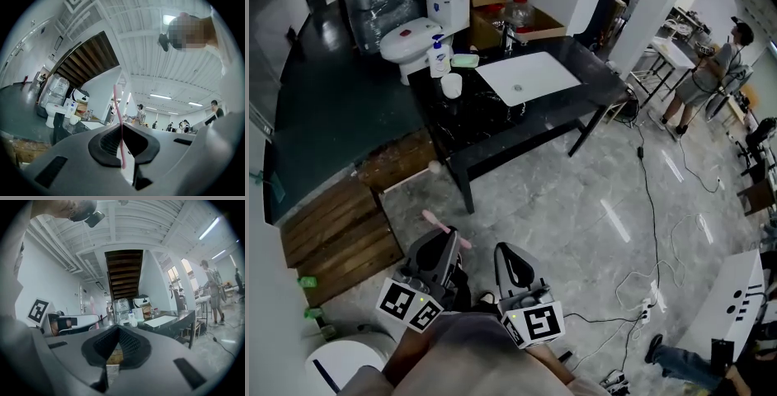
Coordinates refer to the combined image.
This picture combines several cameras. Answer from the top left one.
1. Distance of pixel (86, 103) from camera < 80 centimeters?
no
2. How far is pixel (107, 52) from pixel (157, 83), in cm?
242.2 centimeters
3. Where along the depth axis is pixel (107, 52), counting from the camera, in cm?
152.2 centimeters
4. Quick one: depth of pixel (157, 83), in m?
2.451 meters
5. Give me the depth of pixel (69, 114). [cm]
49.9 centimeters
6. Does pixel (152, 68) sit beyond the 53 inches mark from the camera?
yes
